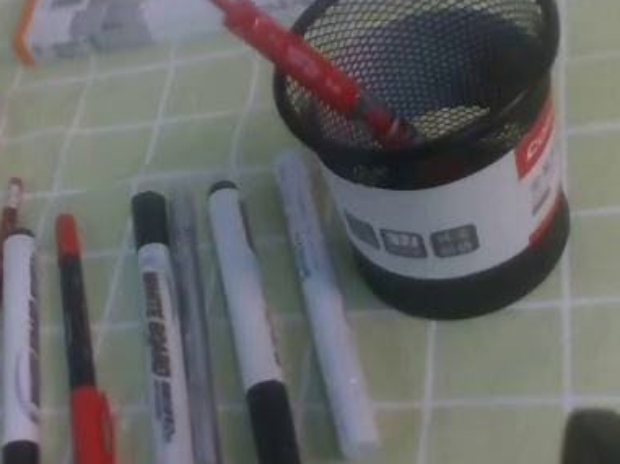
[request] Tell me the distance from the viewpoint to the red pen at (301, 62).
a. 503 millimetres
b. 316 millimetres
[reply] b
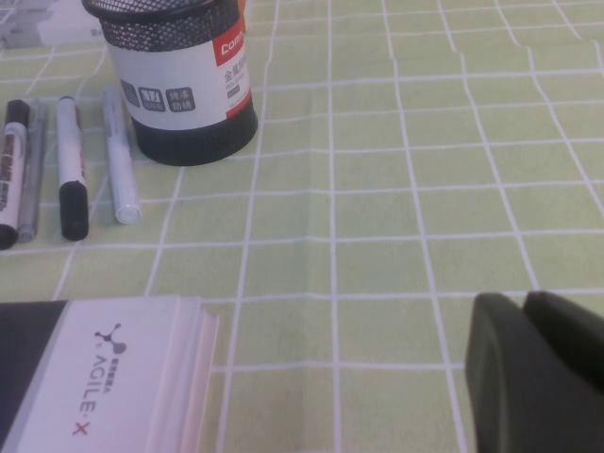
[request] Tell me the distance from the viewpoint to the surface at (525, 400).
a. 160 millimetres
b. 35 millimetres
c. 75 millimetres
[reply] c
